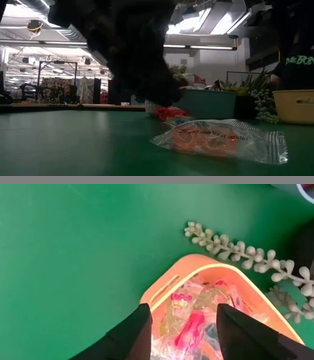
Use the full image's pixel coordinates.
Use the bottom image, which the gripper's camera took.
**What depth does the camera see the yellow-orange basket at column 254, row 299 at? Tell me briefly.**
Roughly 18.9 cm.

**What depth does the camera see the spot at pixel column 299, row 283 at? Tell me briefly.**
Roughly 19.2 cm.

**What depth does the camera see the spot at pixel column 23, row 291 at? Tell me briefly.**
Roughly 21.6 cm.

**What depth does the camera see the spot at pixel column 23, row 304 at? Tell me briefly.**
Roughly 22.1 cm.

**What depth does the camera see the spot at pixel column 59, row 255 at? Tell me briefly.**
Roughly 20.8 cm.

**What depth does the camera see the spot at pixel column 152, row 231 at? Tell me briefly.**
Roughly 21.1 cm.

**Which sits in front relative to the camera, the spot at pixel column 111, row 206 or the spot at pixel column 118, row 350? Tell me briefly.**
The spot at pixel column 118, row 350 is the nearer one.

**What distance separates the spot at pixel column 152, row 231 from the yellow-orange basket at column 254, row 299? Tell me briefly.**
Best guess: 10.5 cm.

